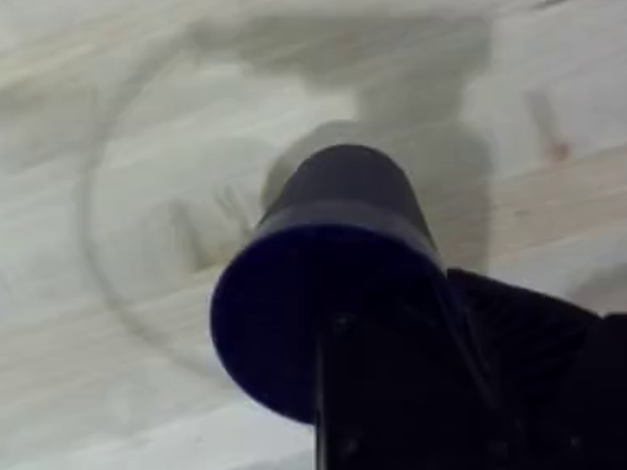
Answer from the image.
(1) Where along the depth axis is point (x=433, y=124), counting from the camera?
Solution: 35.7 cm
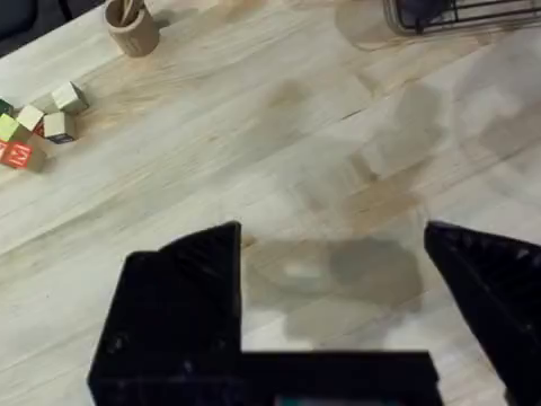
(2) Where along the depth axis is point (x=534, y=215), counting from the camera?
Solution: 49.1 cm
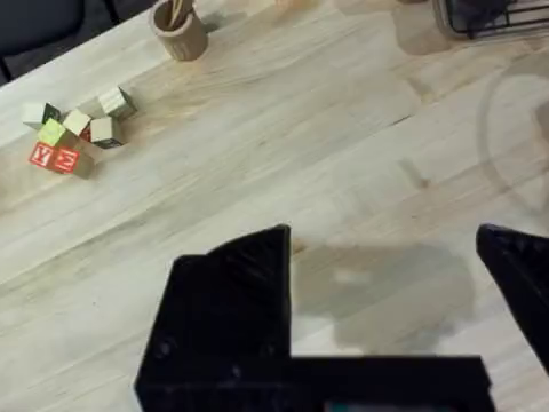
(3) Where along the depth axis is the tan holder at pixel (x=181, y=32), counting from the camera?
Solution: 52.2 cm
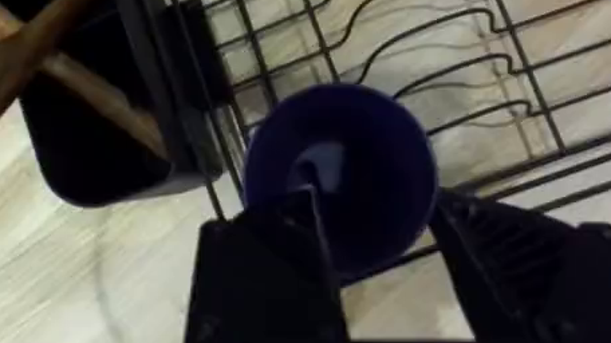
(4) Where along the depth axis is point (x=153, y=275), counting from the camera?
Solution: 31.0 cm
